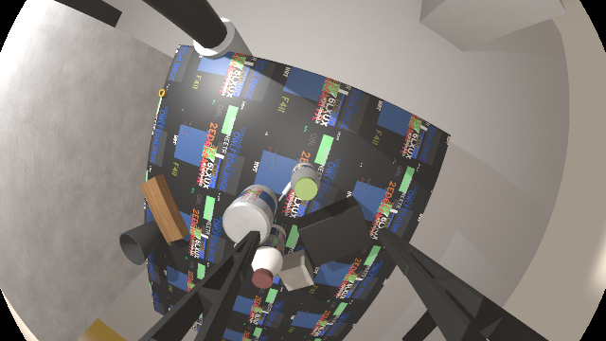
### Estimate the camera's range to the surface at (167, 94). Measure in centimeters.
Approx. 34.2 cm

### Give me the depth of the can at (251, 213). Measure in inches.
Approx. 10.8 in

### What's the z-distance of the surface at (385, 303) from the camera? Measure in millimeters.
Approx. 1525 mm

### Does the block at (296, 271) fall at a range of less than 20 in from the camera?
Yes

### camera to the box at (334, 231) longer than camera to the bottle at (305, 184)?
Yes

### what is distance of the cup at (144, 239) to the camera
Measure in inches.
Approx. 12.6 in

